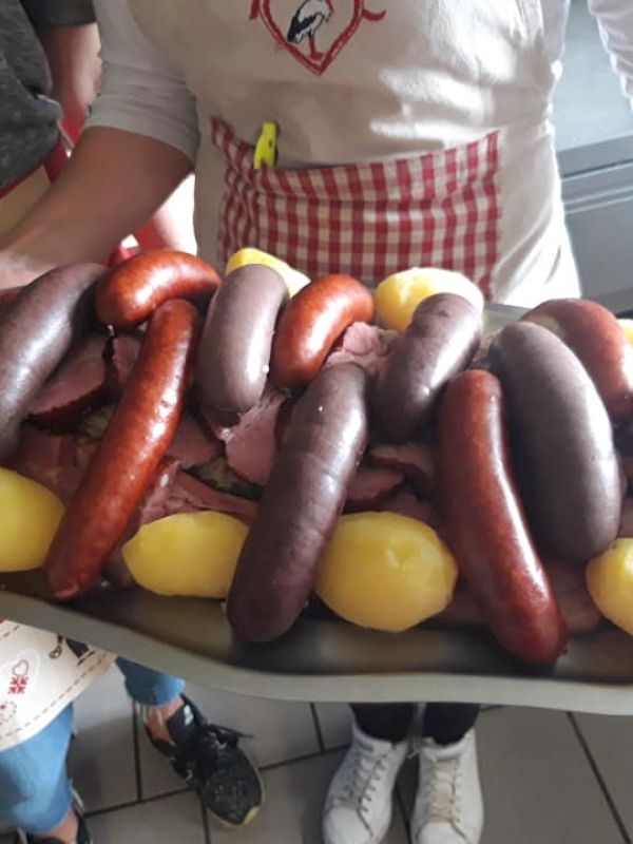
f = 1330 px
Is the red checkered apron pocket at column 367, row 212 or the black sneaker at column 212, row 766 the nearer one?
The red checkered apron pocket.
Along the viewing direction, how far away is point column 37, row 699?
157.7 cm.
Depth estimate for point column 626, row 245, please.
224.3 cm.
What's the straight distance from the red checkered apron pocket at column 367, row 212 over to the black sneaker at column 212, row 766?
87.5 cm.
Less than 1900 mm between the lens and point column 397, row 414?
Yes.
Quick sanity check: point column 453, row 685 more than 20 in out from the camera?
Yes.
